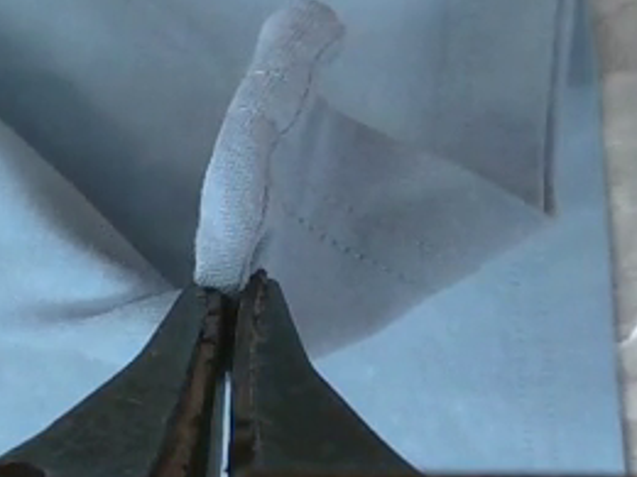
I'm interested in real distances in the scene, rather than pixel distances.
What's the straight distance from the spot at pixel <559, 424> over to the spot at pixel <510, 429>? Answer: ~0.012 m
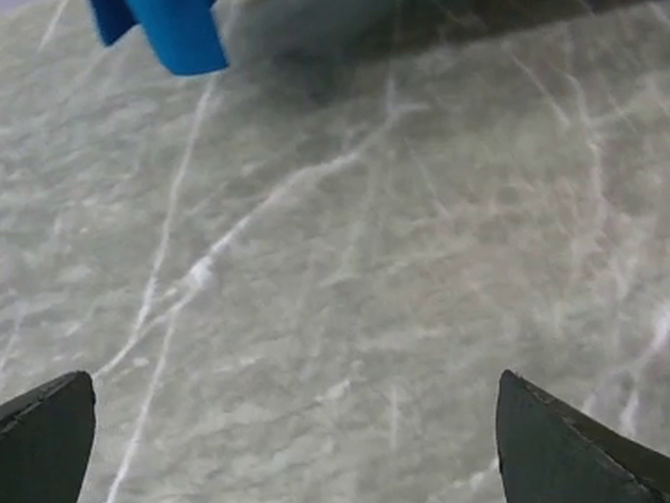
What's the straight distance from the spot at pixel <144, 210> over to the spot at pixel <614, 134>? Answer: ~0.251 m
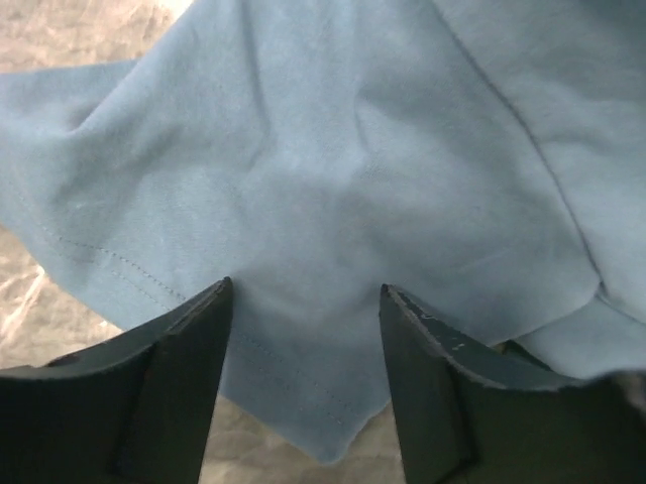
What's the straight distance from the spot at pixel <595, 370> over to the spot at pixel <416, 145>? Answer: ~0.094 m
